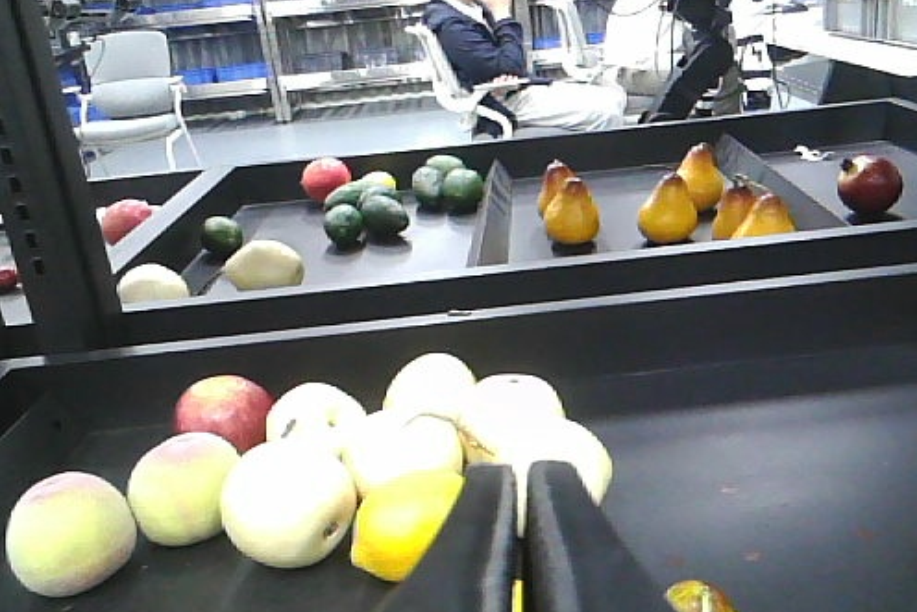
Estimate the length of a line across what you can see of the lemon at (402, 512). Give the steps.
Real span ≈ 6.9 cm
Opposite edges: (372, 574), (423, 471)
Apparent span = √((423 − 372)² + (574 − 471)²) = 115 px
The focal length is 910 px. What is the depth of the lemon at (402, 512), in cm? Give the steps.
Distance = focal length × real span ÷ apparent span = 910 × 6.9 ÷ 115 = 54.6 cm
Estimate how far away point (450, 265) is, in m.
1.194
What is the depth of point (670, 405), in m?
0.773
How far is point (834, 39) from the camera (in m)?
2.581
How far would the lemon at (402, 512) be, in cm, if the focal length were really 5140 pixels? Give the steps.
Distance = focal length × real span ÷ apparent span = 5140 × 6.9 ÷ 115 = 308.4 cm
